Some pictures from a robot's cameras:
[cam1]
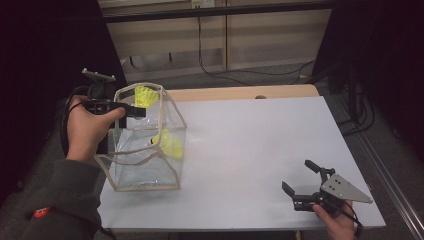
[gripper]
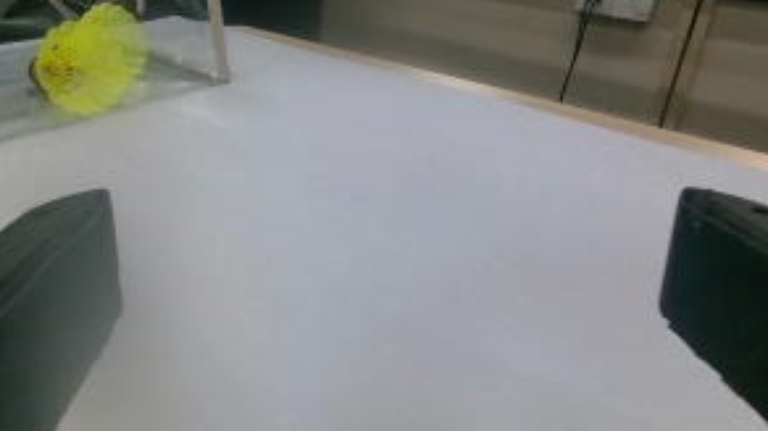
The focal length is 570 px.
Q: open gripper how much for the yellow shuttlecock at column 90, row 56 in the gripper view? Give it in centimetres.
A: Approximately 8 cm.
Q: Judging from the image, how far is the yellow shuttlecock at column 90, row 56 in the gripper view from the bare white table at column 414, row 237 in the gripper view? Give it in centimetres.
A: Close to 28 cm.
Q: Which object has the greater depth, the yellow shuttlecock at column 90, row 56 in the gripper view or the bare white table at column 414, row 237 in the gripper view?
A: It would be the yellow shuttlecock.
